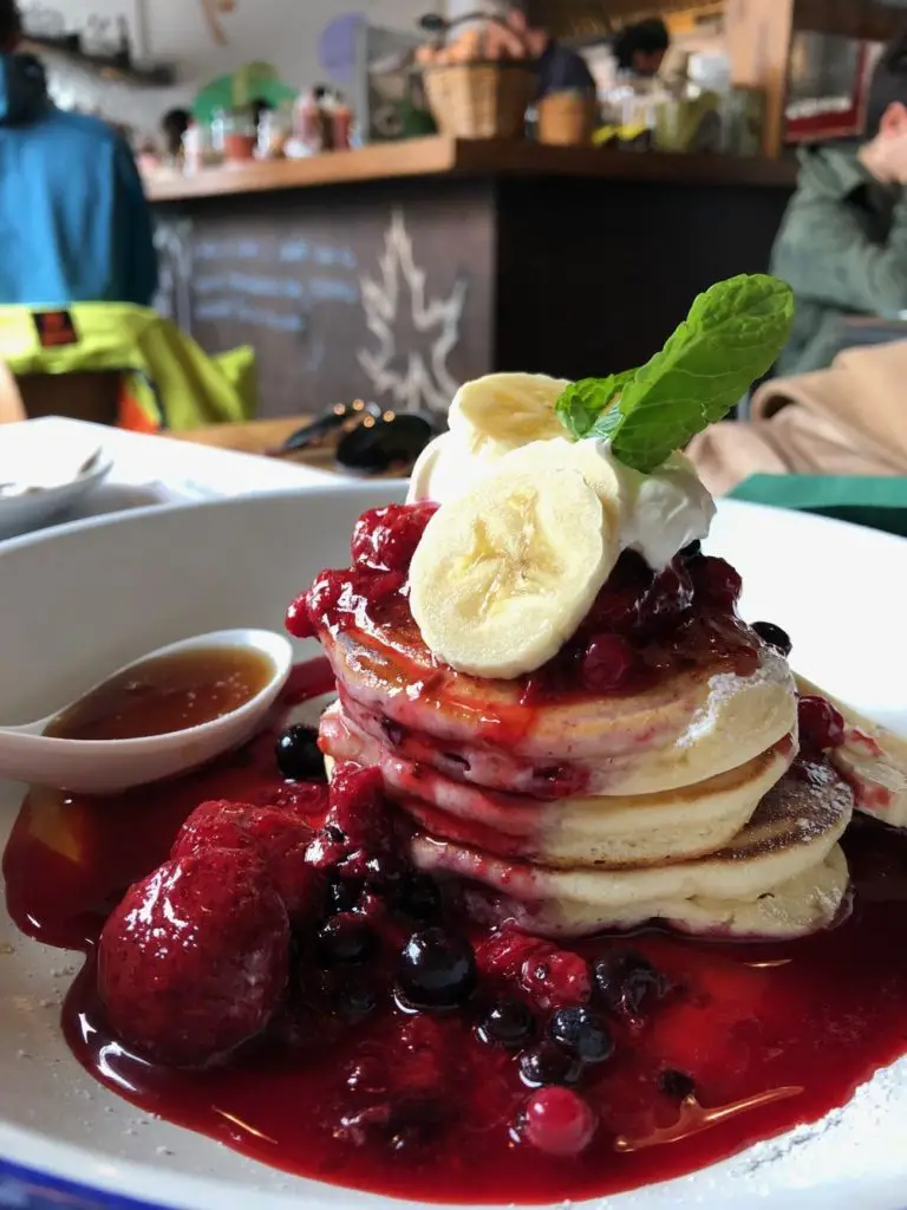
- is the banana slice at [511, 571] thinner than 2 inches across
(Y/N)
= Y.
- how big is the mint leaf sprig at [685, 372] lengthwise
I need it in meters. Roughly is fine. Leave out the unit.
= 0.05
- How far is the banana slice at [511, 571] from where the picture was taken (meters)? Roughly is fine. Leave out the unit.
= 0.30
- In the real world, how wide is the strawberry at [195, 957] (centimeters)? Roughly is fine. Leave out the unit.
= 3
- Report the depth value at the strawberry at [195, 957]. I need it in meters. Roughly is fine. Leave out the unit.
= 0.27
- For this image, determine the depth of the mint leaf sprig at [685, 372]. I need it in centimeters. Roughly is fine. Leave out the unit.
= 30
